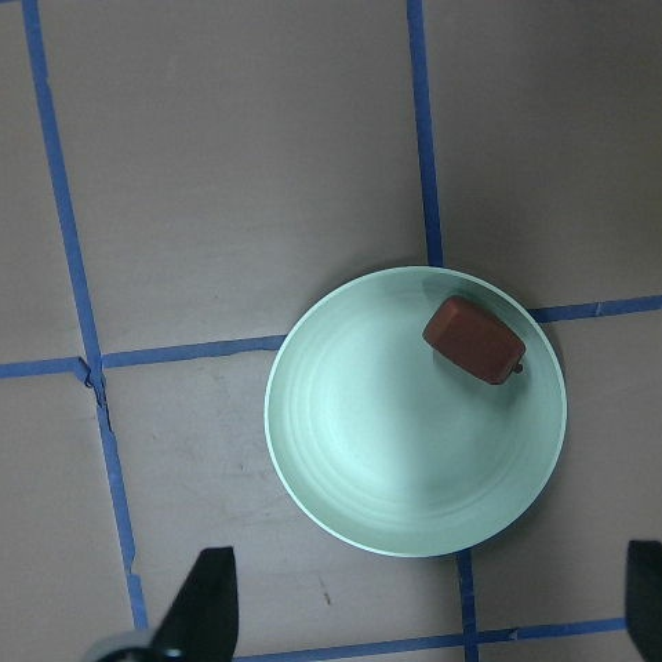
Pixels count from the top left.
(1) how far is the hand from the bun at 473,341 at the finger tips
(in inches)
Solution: 9.5 inches
